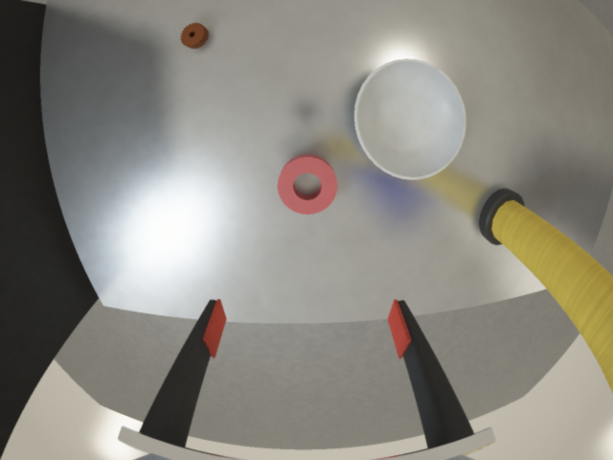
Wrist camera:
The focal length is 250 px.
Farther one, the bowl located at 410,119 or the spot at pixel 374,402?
The spot at pixel 374,402.
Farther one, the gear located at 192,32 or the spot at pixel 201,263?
The spot at pixel 201,263.
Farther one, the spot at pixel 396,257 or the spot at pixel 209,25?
The spot at pixel 396,257.
